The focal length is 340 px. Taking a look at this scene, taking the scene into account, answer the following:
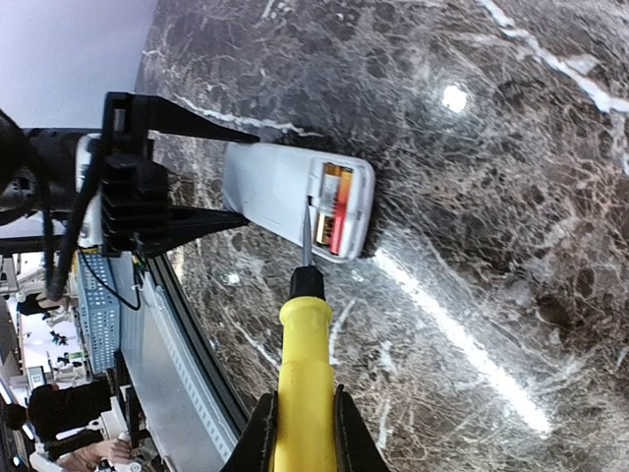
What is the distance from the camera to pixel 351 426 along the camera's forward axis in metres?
0.071

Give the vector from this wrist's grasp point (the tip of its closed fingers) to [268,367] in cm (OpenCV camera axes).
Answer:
(-2.9, 5.1, 15.7)

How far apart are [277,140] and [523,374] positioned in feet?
0.660

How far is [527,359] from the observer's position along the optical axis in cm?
11.3

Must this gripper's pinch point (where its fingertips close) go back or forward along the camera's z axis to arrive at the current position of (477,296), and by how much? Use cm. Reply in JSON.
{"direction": "forward", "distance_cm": 3.8}

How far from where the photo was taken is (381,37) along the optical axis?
156mm

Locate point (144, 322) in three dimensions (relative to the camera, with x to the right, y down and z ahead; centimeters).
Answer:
(-27.2, 14.4, 51.5)

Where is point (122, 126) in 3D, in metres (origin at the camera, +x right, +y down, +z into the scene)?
(-0.106, -0.064, 0.169)

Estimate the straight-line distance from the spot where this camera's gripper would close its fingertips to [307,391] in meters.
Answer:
0.012

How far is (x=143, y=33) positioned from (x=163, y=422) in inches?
28.80

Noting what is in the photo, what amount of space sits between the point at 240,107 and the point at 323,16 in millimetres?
107

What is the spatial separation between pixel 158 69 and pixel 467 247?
0.491 metres

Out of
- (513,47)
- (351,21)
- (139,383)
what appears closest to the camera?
(513,47)

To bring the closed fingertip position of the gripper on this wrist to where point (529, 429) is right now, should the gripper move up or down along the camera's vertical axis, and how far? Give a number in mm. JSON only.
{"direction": "down", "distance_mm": 33}

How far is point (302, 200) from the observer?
186mm

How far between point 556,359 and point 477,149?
0.094 metres

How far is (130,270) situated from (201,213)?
43.6 centimetres

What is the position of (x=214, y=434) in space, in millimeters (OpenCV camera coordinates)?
(-107, 233, 342)

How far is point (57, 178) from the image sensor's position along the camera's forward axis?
159mm

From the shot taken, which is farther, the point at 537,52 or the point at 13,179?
the point at 13,179

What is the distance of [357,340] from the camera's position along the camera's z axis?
18.3 centimetres

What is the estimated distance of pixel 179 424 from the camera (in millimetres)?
444

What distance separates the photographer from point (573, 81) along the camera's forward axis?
3.60 inches

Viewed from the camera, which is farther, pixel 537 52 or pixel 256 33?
pixel 256 33

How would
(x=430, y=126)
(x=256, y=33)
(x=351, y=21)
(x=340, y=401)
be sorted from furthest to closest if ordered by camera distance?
(x=256, y=33)
(x=351, y=21)
(x=430, y=126)
(x=340, y=401)

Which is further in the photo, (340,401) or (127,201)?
(127,201)

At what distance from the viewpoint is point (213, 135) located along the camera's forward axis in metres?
0.194
